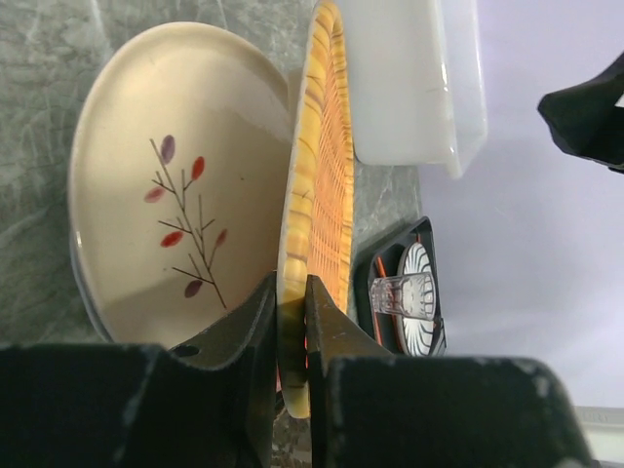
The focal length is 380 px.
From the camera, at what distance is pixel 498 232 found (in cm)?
75.6

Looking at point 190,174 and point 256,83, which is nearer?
point 190,174

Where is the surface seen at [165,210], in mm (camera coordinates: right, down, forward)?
(-67, -12, 177)

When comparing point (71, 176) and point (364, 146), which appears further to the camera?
point (364, 146)

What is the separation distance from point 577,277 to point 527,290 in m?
0.09

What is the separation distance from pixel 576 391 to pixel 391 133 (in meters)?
0.70

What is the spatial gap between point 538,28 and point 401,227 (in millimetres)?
418

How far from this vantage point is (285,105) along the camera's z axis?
10.63 inches

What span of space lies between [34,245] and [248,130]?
0.13 metres

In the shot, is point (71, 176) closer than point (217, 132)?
Yes

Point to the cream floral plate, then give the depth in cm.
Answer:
[175,186], 18.3 cm

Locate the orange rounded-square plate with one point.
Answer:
(319, 166)

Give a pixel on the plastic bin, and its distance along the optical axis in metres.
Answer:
[405, 88], 0.410 metres

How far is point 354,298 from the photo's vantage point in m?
0.46

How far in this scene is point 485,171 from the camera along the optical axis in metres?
0.74

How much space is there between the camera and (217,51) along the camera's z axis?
0.21 m

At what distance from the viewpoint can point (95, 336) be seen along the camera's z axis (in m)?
0.19

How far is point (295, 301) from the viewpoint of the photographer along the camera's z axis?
11.9cm

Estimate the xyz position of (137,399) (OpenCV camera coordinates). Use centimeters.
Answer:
(-1.6, 1.5, 3.4)

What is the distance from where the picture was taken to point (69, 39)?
0.19 m
